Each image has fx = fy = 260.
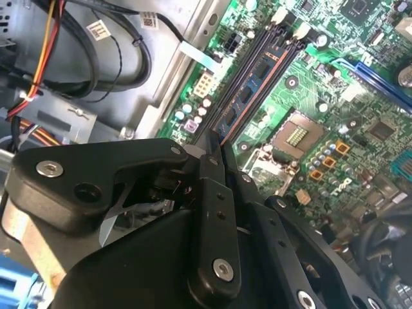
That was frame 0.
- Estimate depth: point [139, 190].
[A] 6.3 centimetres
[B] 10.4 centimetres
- [B] 10.4 centimetres
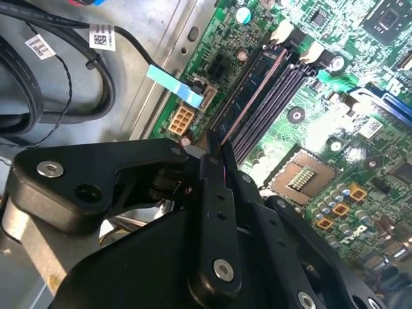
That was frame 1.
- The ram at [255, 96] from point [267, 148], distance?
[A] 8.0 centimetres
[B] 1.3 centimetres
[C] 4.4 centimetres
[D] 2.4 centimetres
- [C] 4.4 centimetres
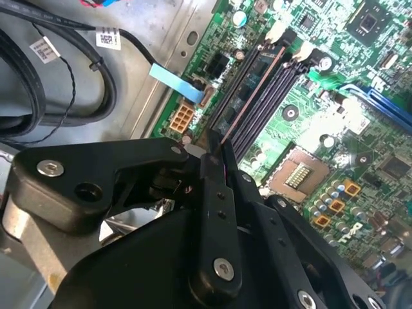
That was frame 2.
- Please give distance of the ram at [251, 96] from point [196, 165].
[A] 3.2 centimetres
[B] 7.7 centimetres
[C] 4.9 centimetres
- [B] 7.7 centimetres
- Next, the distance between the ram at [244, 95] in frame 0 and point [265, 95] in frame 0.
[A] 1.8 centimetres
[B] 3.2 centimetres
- [A] 1.8 centimetres
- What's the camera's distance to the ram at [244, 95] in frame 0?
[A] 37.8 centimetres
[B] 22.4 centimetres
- [B] 22.4 centimetres
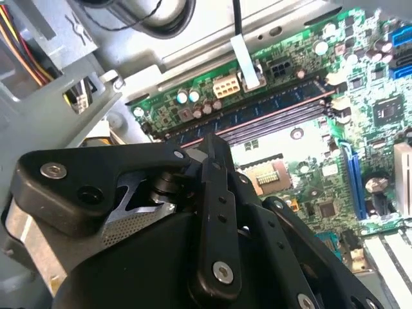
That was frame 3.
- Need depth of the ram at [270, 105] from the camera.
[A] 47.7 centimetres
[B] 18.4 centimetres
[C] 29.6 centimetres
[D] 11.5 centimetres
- [B] 18.4 centimetres
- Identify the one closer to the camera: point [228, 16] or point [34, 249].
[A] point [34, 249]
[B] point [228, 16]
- [A] point [34, 249]
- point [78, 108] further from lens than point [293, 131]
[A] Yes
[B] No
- [B] No
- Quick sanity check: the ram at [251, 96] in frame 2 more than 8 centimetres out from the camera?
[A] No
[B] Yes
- [B] Yes
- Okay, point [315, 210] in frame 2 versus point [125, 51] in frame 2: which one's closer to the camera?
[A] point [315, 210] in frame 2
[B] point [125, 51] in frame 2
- [B] point [125, 51] in frame 2
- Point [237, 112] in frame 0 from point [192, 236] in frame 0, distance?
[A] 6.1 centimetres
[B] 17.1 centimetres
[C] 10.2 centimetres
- [B] 17.1 centimetres
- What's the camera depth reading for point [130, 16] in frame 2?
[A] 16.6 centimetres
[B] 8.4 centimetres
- [A] 16.6 centimetres
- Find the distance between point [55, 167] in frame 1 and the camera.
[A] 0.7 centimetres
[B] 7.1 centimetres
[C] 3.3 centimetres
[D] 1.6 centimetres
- [B] 7.1 centimetres
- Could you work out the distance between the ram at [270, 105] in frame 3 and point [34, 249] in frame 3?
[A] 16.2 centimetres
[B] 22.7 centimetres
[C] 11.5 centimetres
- [A] 16.2 centimetres
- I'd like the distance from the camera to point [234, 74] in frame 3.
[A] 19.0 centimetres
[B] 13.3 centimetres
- [A] 19.0 centimetres
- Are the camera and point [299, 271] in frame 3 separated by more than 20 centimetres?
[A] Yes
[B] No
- [B] No
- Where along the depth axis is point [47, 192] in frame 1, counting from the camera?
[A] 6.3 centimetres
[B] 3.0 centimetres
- [A] 6.3 centimetres
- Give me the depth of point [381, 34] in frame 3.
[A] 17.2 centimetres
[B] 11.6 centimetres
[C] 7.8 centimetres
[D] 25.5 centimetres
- [A] 17.2 centimetres
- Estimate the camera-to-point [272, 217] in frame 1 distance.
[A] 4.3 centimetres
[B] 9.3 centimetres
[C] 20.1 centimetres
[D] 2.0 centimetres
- [B] 9.3 centimetres
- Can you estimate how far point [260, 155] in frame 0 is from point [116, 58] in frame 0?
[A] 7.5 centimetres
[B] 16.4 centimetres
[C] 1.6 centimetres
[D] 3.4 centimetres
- [B] 16.4 centimetres
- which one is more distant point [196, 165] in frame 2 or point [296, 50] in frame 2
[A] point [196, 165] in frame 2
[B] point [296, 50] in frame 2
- [B] point [296, 50] in frame 2
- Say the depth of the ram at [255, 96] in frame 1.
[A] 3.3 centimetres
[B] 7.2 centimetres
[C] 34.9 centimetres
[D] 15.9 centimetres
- [D] 15.9 centimetres
